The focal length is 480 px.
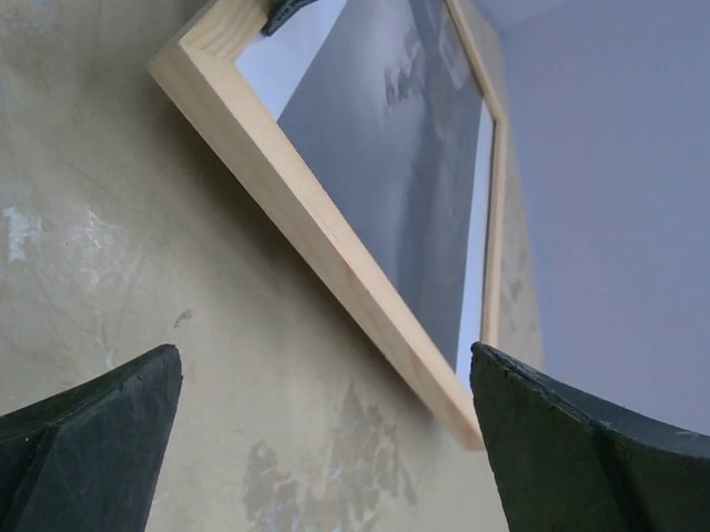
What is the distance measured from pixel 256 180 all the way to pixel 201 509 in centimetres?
15.5

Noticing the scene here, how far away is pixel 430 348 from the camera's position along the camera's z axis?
29.8 centimetres

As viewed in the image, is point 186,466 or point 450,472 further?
point 450,472

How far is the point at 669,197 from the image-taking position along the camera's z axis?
2.004 ft

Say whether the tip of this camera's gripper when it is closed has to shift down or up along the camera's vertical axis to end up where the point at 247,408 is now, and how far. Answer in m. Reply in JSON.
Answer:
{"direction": "down", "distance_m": 0.047}

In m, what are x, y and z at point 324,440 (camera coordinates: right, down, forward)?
(-0.019, 0.107, 0.292)

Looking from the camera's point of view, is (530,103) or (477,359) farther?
(530,103)

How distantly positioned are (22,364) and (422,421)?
291 millimetres

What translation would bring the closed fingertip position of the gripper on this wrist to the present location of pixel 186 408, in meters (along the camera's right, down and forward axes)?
(-0.071, 0.039, 0.075)

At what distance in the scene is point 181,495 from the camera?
21.2cm

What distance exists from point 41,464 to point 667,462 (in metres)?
0.09

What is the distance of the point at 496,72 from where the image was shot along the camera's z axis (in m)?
0.72

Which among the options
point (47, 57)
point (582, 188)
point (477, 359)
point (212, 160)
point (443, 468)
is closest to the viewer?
point (477, 359)

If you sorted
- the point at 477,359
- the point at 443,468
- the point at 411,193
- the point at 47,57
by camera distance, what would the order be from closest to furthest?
the point at 477,359 < the point at 47,57 < the point at 411,193 < the point at 443,468

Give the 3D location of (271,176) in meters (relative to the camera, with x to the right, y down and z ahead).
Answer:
(-0.036, -0.038, 0.206)

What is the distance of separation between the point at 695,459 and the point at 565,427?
3.2cm

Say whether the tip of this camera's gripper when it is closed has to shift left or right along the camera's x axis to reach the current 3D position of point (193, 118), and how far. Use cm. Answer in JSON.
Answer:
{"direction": "left", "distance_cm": 5.7}

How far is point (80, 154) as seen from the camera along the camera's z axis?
0.20m

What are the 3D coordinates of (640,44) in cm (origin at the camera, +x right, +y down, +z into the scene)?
(37.3, -29.0, 64.7)

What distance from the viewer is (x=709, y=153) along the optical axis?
593 millimetres

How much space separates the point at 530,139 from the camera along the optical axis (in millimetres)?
718

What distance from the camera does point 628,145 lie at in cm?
64.3

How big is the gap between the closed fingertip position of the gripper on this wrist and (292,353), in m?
0.14

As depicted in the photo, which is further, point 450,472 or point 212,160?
point 450,472

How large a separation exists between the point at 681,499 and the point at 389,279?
23.5 centimetres

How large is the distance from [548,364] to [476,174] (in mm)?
313

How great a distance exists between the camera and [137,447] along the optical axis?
0.11m
